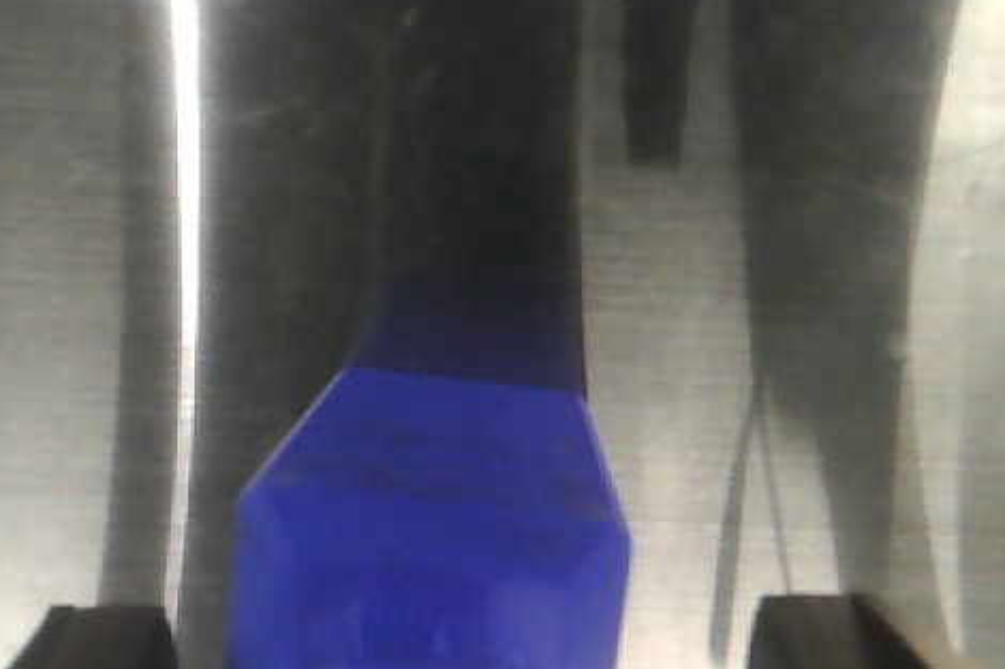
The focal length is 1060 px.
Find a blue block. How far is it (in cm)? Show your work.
Pixel: (430, 578)
Opposite edges: (234, 609), (614, 654)
Span in pixels = sqrt((614 - 234)^2 + (654 - 609)^2) = 383 px
True span ≈ 4.1 cm
Depth = focal length * true span / span in pixels = 1060 * 4.1 / 383 = 11.3 cm
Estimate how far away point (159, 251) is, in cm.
18.5
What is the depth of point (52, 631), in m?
0.102
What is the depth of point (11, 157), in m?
0.183
